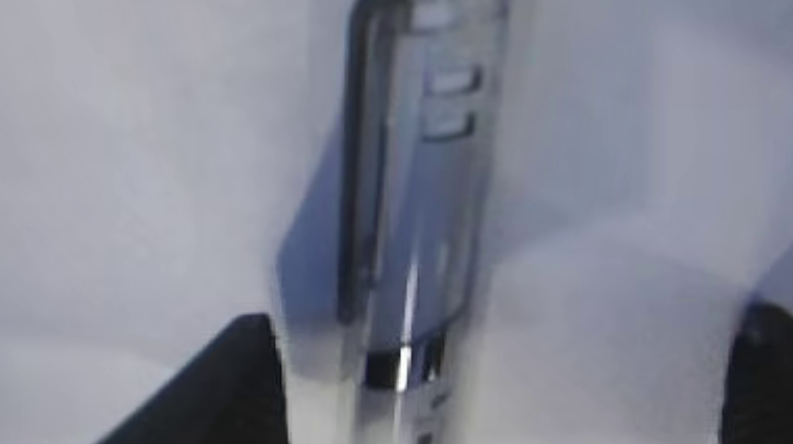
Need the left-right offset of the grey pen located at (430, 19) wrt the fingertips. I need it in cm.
0.6cm to the left.

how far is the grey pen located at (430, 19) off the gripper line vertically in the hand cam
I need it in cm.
4.2cm up.

